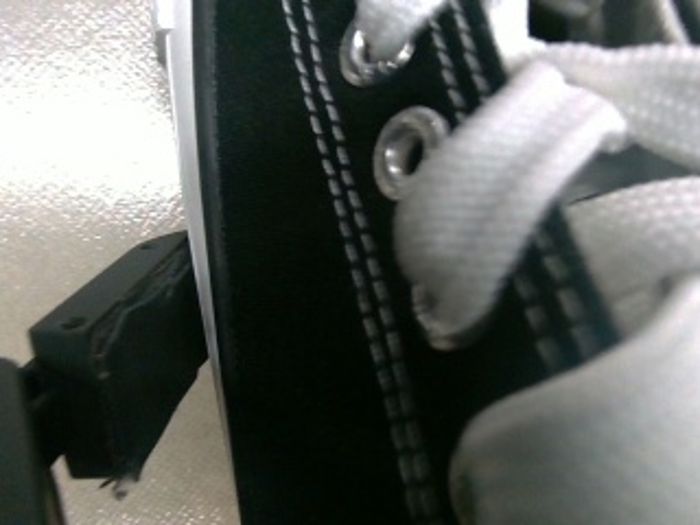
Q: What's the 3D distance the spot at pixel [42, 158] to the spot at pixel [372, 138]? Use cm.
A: About 26.1 centimeters
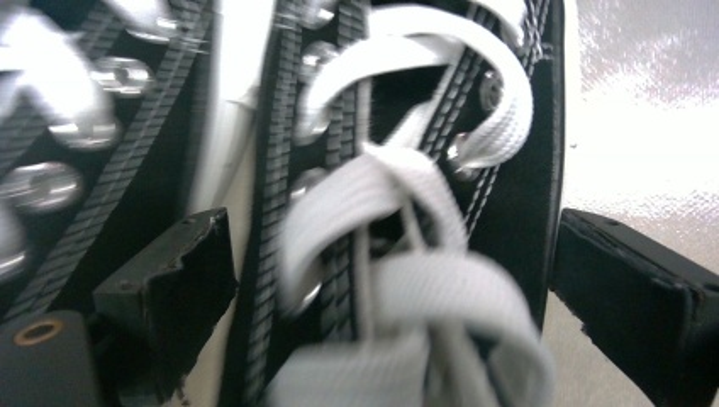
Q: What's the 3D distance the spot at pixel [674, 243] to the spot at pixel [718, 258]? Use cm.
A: About 3.1 centimeters
